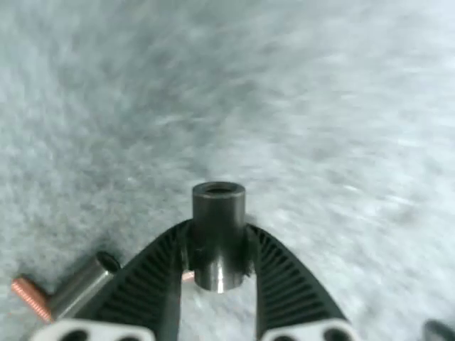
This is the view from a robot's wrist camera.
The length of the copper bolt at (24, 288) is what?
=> 1.0 inches
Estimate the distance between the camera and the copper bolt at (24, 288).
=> 6.5 inches
